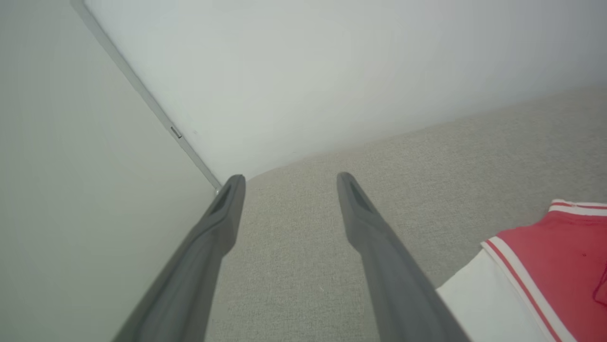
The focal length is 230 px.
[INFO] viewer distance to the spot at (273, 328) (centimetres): 24.0
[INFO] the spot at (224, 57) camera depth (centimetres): 51.6
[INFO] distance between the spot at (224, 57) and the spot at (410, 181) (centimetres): 46.0
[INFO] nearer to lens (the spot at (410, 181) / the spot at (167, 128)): spot at (410, 181)
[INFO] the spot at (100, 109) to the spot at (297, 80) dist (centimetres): 41.0
